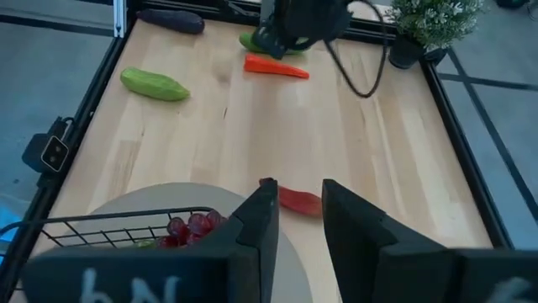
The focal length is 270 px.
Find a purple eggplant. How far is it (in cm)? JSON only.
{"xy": [181, 21], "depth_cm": 61.0}
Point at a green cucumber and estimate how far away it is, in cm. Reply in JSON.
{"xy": [150, 84], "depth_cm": 49.5}
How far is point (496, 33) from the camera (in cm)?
262.1
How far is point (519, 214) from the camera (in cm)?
155.8
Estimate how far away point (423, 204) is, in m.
0.49
